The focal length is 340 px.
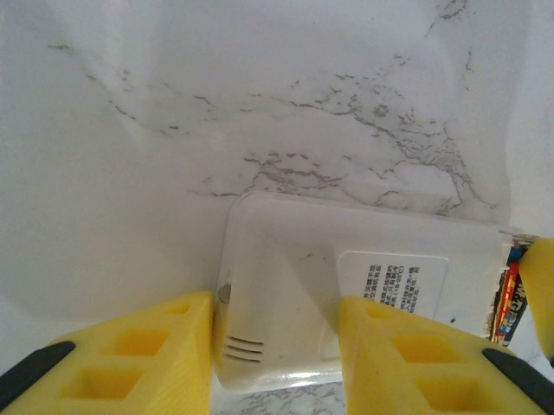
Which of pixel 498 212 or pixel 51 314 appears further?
pixel 498 212

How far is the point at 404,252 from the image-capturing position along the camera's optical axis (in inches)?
3.79

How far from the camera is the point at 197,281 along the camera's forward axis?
0.298 ft

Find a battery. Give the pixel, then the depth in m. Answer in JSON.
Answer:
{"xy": [511, 299], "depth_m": 0.127}

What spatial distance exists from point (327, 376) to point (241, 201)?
5.5cm

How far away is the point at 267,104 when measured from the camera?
3.54 inches

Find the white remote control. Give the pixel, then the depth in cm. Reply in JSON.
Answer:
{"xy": [293, 285], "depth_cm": 8.3}

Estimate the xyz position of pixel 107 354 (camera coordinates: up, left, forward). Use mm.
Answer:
(-28, 32, 64)

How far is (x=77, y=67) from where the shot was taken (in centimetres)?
7.1

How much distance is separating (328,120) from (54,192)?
2.83 inches

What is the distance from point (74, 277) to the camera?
0.257ft

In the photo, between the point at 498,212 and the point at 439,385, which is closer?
the point at 439,385

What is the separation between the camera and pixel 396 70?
10.5 cm

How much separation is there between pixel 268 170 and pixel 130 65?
42mm

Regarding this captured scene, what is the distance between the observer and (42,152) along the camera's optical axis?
7.1 cm

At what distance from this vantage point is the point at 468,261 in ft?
0.358

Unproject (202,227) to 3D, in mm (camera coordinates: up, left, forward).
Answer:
(-6, 19, 89)

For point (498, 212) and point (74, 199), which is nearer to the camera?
point (74, 199)
